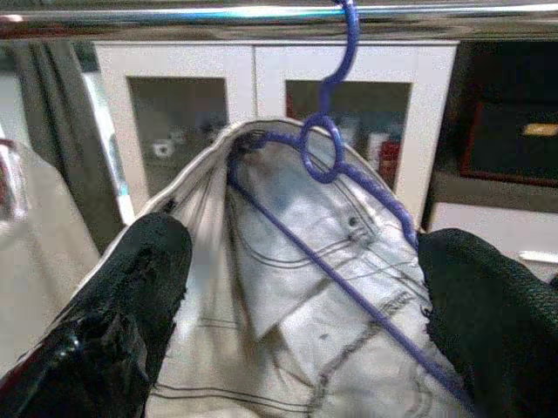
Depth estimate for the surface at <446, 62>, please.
61cm

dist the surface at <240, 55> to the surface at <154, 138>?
32cm

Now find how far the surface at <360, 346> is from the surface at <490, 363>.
18cm

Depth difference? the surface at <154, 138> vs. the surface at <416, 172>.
15cm

